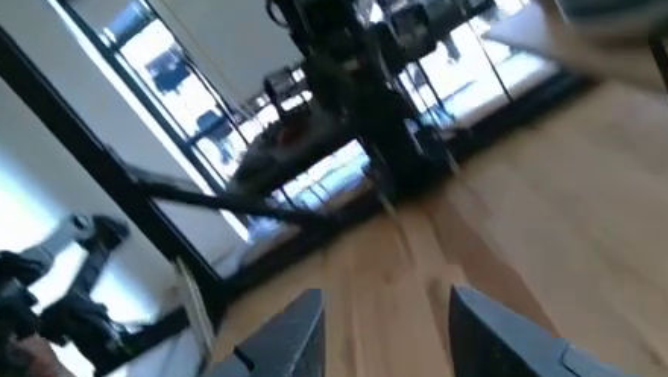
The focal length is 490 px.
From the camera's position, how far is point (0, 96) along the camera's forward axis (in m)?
2.620

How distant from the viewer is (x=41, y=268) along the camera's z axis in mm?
789

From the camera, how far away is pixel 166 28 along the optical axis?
3164 millimetres

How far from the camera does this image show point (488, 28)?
624 millimetres

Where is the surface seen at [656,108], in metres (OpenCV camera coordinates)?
(0.346, -0.085, 0.528)

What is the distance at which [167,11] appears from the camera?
3125mm

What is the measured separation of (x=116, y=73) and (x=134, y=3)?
44.8 centimetres

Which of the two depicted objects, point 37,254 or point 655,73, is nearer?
point 655,73

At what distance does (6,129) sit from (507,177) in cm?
282.4

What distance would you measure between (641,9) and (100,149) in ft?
2.071

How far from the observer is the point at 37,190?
8.878ft

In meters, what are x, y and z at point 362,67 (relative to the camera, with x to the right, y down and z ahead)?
(0.029, -0.124, 0.523)

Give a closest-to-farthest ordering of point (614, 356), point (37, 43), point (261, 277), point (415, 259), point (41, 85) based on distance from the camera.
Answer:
point (614, 356)
point (415, 259)
point (41, 85)
point (261, 277)
point (37, 43)

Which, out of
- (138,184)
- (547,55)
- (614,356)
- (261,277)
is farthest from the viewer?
(261,277)

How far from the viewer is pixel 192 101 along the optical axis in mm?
3341

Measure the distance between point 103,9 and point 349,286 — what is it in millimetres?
3228

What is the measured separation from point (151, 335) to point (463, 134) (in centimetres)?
60.3

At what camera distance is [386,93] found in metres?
0.654

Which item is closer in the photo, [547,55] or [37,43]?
[547,55]

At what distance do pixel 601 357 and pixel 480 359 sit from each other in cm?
29.4

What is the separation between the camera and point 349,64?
0.523 metres

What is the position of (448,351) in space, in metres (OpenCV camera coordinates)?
(0.097, 0.138, 0.408)

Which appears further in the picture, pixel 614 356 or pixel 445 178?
pixel 445 178
